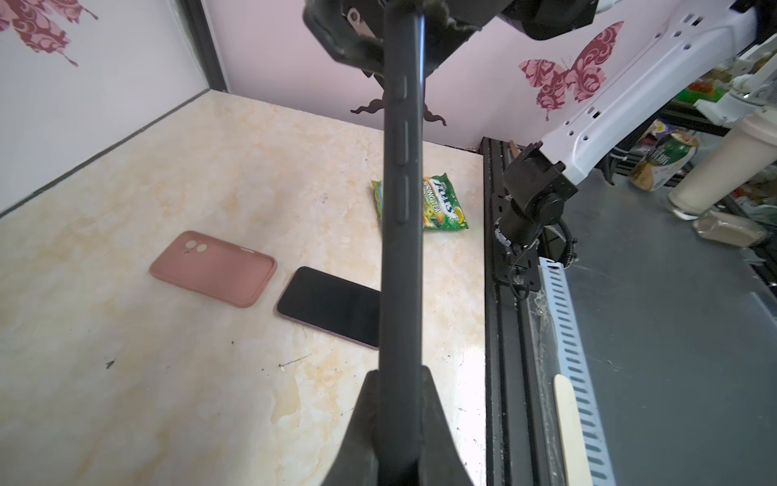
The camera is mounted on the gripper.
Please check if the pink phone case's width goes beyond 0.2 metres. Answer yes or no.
No

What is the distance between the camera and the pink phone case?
0.376 metres

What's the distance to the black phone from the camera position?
0.355 metres

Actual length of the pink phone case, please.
0.155 metres

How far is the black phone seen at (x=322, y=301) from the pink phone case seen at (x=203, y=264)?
0.176 metres

